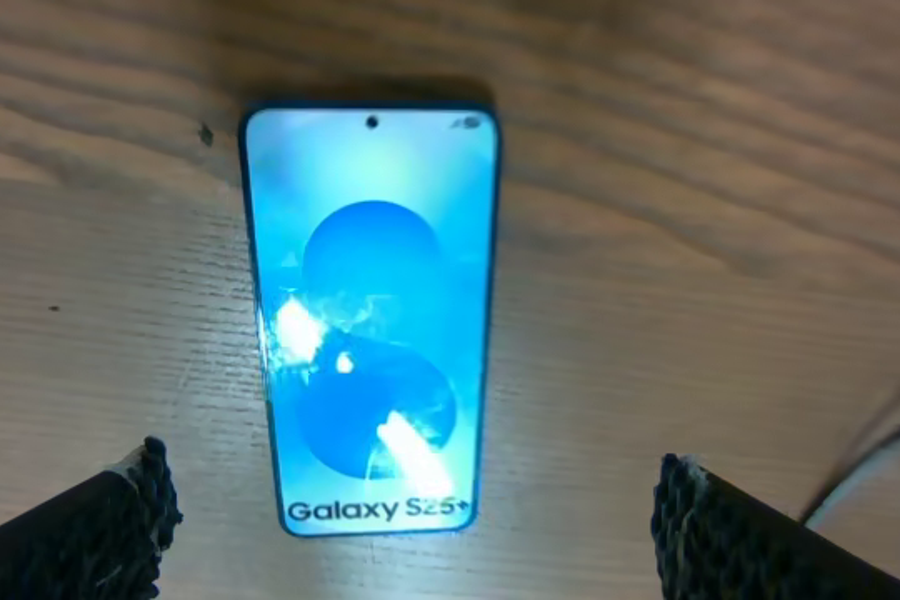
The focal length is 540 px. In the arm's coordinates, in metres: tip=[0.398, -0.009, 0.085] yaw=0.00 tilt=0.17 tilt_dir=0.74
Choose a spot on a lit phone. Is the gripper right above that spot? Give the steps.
Lit phone: pixel (370, 317)
Going straight down, the gripper lands at: (385, 319)
Error right in the picture ~ -0.004 m
Error up in the picture ~ 0.000 m
Picture right, in the arm's axes = (cos(yaw), sin(yaw)) = (cos(0.00), sin(0.00)) = (1.000, 0.000)
Picture up, in the arm's axes = (-sin(yaw), cos(yaw)) = (0.000, 1.000)
Move = error right * picture right + error up * picture up = -0.004 * (1.000, 0.000) + 0.000 * (0.000, 1.000) = (-0.004, 0.000) m
Target = tip + move = (0.398, -0.009) + (-0.004, 0.000) = (0.394, -0.009) m
Distance to move = sqrt((-0.004)**2 + 0.000**2) = 0.004 m
Lined up (within 0.02 m)? 0.004 < 0.02, so yes
